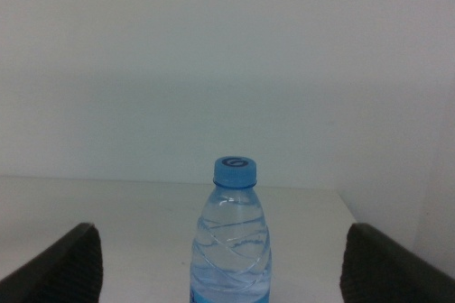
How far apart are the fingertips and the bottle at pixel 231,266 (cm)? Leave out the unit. 18.9
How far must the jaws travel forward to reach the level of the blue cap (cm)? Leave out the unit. 17.3
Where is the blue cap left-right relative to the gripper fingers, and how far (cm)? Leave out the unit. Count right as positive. 1.7
